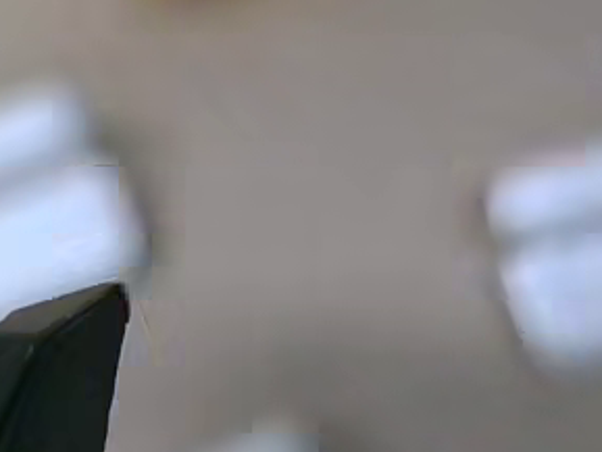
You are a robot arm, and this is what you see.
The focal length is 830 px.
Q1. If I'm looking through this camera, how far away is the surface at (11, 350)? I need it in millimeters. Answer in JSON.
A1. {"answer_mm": 74}

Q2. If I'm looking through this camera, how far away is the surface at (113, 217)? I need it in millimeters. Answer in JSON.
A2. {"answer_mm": 192}

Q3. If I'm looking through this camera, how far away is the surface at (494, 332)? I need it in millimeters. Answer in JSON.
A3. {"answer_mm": 194}

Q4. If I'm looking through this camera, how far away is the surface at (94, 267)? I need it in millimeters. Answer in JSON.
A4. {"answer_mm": 187}

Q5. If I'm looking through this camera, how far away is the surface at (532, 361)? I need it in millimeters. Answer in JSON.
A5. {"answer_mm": 190}

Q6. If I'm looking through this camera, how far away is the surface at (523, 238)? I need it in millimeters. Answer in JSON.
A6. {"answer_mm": 186}

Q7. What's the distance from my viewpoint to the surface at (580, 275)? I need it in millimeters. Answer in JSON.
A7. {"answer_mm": 185}

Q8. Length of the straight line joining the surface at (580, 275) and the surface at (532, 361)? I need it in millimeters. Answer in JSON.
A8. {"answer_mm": 23}

